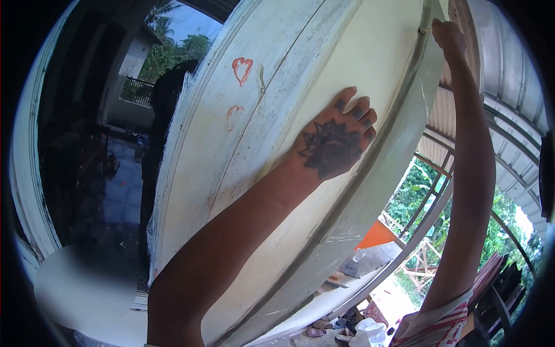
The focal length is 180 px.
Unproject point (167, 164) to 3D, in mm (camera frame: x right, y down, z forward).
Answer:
(-139, -14, 183)

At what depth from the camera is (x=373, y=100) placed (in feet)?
0.875

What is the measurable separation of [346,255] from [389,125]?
1.509 feet

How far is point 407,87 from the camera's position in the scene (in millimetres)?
288

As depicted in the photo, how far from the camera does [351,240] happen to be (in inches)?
19.83

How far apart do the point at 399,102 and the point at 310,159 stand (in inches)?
10.86

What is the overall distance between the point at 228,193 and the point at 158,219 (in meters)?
0.118

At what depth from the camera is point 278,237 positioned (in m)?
0.336

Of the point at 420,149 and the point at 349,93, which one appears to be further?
the point at 420,149

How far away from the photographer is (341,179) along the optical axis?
338 mm

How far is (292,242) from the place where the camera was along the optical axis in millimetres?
363

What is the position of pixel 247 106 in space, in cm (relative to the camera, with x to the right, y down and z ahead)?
(-4.0, -7.9, 18.9)

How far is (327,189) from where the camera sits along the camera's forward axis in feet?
1.083

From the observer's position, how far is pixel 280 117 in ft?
0.702

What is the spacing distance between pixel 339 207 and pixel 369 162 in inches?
4.57

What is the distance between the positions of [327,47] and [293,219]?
0.292 meters

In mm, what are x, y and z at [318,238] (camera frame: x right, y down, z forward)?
(83, 143, 390)

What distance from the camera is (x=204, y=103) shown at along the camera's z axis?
163mm

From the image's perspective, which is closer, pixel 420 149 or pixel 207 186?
pixel 207 186

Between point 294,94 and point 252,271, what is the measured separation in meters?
0.366

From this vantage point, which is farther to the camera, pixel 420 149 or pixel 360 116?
pixel 420 149
